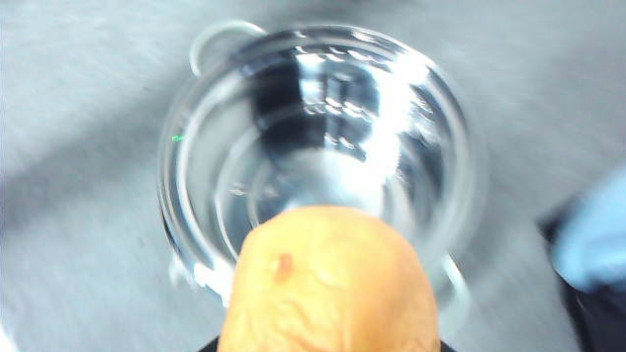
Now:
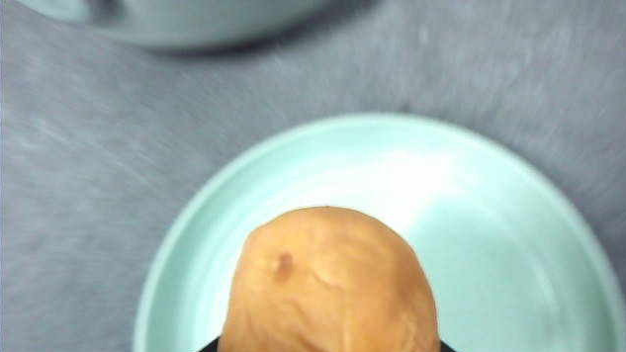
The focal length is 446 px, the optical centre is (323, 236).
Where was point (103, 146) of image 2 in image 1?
hidden
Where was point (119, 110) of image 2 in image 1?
hidden
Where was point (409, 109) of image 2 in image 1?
out of view
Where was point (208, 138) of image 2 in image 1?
out of view
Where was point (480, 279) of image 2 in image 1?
out of view
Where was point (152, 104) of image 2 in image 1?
hidden
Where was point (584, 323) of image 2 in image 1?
out of view
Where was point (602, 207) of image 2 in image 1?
out of view
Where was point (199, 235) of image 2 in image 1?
out of view
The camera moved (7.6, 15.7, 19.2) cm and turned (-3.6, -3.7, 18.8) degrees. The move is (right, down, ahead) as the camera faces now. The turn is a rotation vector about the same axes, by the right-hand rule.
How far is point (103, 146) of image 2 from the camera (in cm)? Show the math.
In image 1: hidden, so can't triangulate
Depth ≈ 24.8 cm
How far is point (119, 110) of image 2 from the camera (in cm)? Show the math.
In image 1: hidden, so can't triangulate
Depth ≈ 25.1 cm
